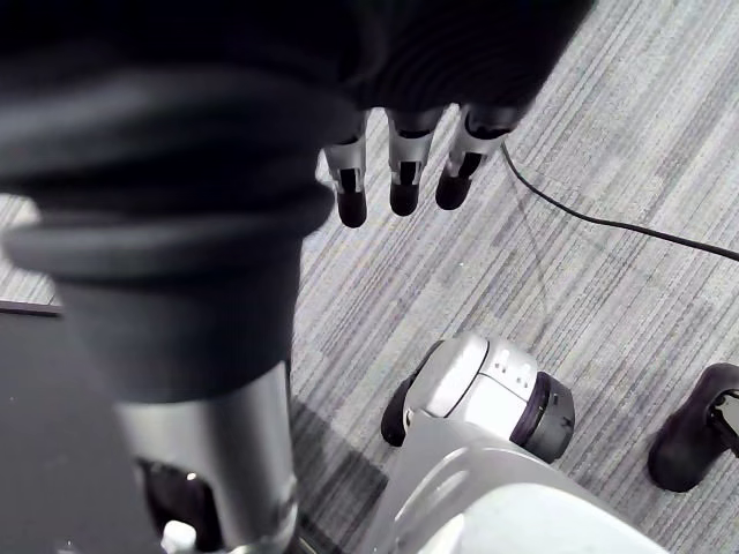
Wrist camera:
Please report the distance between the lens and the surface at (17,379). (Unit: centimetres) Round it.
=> ~35 cm
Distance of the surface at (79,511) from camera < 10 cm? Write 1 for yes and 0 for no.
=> 0
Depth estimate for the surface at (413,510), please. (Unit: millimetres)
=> ~121 mm
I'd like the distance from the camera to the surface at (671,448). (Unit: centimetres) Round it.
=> ~46 cm
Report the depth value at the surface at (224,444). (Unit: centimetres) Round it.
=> ~7 cm
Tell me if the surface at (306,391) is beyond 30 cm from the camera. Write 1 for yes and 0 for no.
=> 1
